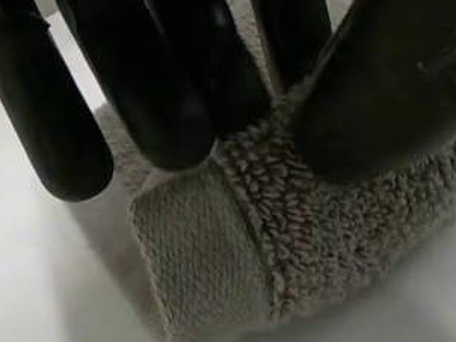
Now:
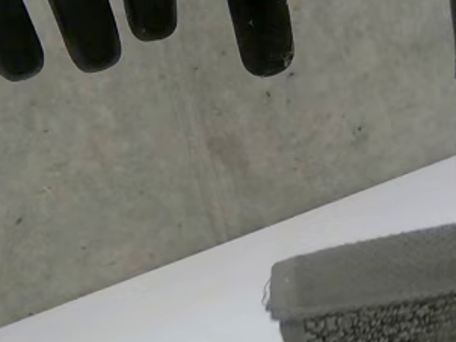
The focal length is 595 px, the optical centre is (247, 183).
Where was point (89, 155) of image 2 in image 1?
out of view
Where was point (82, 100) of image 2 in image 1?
out of view
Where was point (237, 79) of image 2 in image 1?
out of view
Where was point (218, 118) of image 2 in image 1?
out of view
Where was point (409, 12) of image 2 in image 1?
out of view
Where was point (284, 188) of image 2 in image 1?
out of view
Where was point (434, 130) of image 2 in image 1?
out of view
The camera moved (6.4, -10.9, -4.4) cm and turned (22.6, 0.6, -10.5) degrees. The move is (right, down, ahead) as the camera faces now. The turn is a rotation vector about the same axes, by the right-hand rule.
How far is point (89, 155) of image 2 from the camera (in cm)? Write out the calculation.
In image 1: out of view, so can't triangulate
Depth by eye ≈ 63.4 cm
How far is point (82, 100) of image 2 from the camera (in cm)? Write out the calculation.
In image 1: out of view, so can't triangulate
Depth by eye ≈ 62.6 cm
